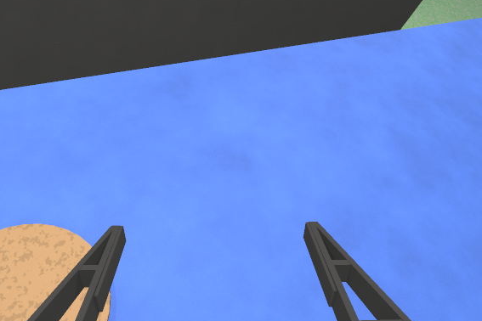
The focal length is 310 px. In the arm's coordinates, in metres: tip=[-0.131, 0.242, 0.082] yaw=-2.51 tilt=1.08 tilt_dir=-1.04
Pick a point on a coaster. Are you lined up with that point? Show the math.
Coaster: at (10, 289)
Where the gripper would land, going straight down: (192, 276)
Error right in the image ≈ -0.104 m
Error up in the image ≈ -0.009 m
Image right, in the arm's axes = (cos(yaw), sin(yaw)) = (cos(-2.51), sin(-2.51)) = (-0.807, -0.590)
Image up, in the arm's axes = (-sin(yaw), cos(yaw)) = (0.590, -0.807)
Move = error right × image right + error up × image up = -0.104 × (-0.807, -0.590) + (-0.009) × (0.590, -0.807) = (0.079, 0.069) m
Target = tip + move = (-0.131, 0.242) + (0.079, 0.069) = (-0.052, 0.311) m
Length of the move = √(0.079² + 0.069²) = 0.105 m
Lined up (within 0.02 m)? 0.105 ≥ 0.02, so no
